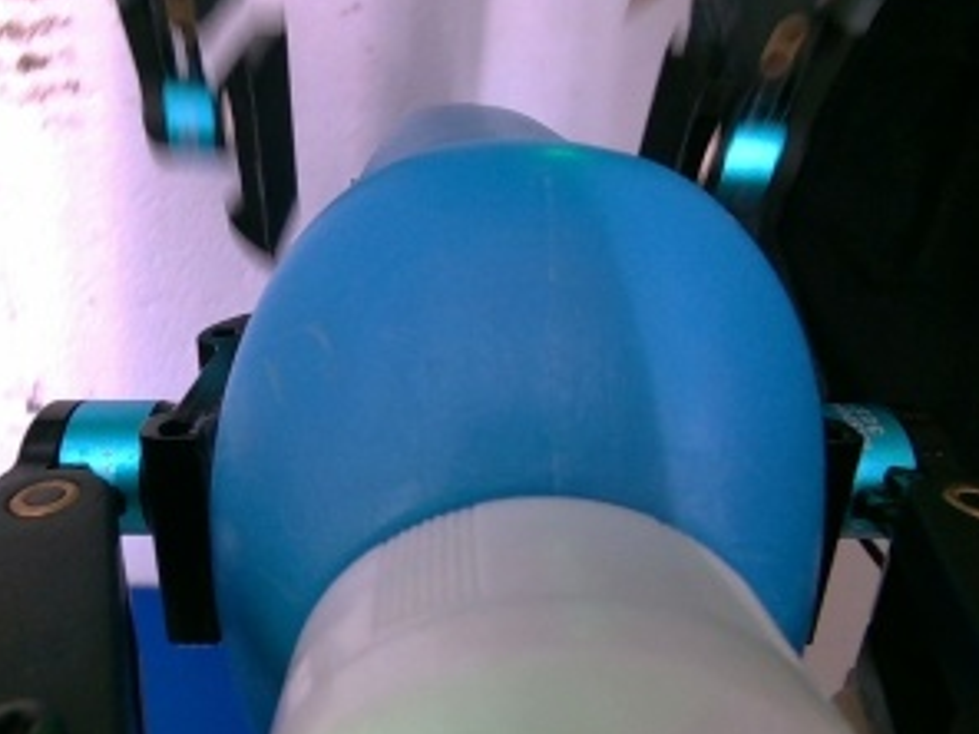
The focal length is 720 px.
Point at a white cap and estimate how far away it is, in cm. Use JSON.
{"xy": [540, 623], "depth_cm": 4.8}
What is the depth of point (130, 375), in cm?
29.5
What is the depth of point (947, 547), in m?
0.066
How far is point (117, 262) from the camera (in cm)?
28.2
